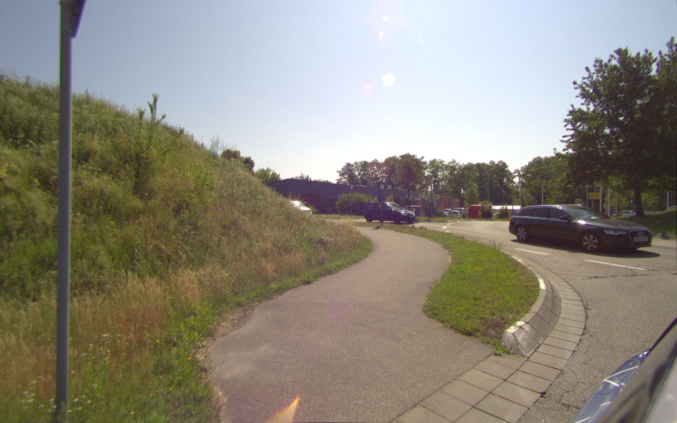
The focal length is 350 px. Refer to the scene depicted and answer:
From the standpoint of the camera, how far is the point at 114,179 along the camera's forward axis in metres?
8.65

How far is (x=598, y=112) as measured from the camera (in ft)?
66.6

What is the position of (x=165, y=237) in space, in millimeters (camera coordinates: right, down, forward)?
(-3559, 607, 7380)

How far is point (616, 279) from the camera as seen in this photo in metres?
7.12

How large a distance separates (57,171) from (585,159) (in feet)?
81.8

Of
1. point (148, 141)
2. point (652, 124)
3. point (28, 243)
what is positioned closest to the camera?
point (28, 243)

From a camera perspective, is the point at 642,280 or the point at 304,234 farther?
the point at 304,234

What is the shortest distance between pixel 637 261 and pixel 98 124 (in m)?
15.2

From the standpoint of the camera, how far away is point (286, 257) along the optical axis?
8.79 meters

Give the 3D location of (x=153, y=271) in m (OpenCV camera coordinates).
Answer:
(-3.43, 1.17, 6.67)

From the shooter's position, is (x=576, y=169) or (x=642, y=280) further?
(x=576, y=169)

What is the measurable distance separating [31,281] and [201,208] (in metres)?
3.96

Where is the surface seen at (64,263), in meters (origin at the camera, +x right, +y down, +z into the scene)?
(-4.43, 0.88, 5.75)

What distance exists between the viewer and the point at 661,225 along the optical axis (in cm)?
1632

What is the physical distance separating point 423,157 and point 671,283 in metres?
25.3

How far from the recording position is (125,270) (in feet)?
20.2

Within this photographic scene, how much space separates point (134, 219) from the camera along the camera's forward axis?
792cm

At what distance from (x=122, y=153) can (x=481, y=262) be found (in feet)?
31.0

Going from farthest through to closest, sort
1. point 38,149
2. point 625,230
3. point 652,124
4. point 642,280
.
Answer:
point 652,124
point 625,230
point 38,149
point 642,280

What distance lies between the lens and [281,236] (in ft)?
35.1

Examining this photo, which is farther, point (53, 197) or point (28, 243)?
point (53, 197)

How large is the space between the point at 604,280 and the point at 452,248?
4.17 meters

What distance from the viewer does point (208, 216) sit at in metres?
8.96
